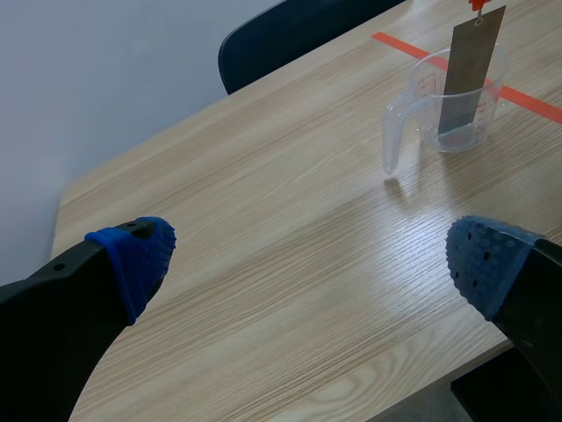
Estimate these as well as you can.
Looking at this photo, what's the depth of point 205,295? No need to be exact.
Approximately 38 centimetres.
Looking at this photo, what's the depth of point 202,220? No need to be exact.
Approximately 46 centimetres.
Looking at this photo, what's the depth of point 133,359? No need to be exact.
Approximately 36 centimetres.
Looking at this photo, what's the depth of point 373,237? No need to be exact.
Approximately 36 centimetres.
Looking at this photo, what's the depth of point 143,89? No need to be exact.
Approximately 70 centimetres.
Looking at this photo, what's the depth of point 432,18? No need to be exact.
Approximately 60 centimetres.
